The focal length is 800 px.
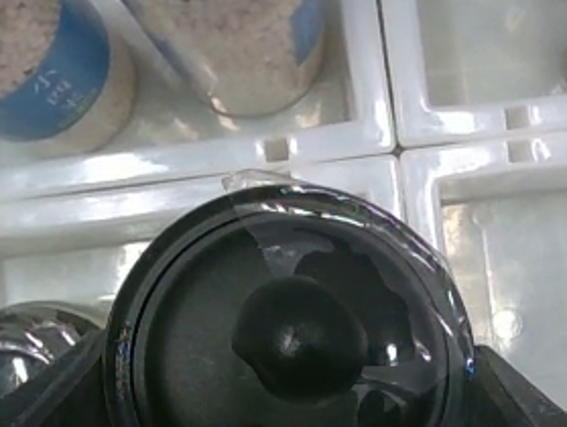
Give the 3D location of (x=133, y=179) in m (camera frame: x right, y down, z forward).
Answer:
(-0.043, -0.009, 0.236)

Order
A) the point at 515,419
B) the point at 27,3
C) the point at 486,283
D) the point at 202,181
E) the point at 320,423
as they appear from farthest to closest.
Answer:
the point at 486,283 → the point at 202,181 → the point at 27,3 → the point at 320,423 → the point at 515,419

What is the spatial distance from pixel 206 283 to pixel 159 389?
1.9cm

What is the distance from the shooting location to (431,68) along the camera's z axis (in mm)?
313

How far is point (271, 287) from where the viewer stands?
0.427 ft

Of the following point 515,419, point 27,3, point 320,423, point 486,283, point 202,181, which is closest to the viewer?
point 515,419

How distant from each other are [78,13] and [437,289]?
0.159 metres

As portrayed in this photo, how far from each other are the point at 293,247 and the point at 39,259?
0.676ft

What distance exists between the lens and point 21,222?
238 mm

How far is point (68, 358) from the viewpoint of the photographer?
0.425 ft

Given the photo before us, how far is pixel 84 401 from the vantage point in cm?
11.6

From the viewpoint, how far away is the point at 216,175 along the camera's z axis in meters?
0.235

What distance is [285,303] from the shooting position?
0.416ft

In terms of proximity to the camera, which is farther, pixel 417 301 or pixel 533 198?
pixel 533 198

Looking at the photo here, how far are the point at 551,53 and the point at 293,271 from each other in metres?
0.217

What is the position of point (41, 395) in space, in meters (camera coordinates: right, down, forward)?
(-0.033, 0.025, 0.110)

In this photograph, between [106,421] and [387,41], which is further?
[387,41]

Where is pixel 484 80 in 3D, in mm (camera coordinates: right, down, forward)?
(79, -52, 311)

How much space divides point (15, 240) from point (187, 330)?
13.7cm

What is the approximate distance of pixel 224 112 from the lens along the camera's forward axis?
30.8 centimetres

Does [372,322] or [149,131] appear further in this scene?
[149,131]

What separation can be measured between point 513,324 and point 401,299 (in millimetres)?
187

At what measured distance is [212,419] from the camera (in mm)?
127
